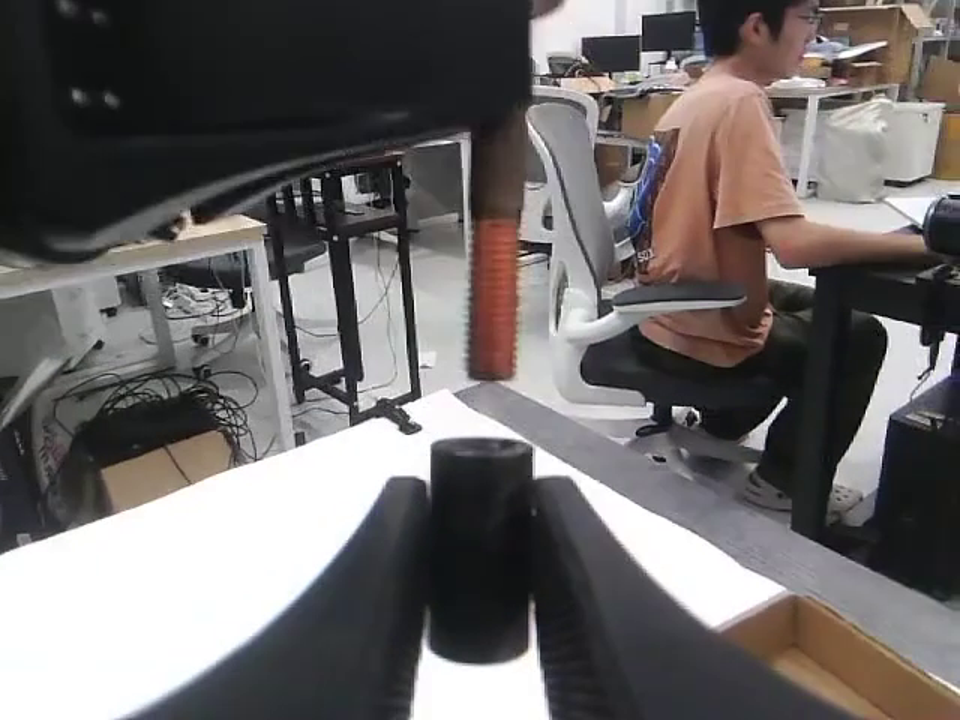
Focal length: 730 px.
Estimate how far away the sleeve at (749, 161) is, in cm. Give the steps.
Real span ≈ 22.5 cm
Edges: (739, 101), (759, 221)
Span in pixels = √((759 - 739)² + (221 - 101)²) = 122 px
Depth = focal length × real span / span in pixels = 730 × 22.5 / 122 = 134.6 cm
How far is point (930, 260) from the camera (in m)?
1.168
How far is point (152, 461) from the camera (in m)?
1.866
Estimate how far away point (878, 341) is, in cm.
136.9
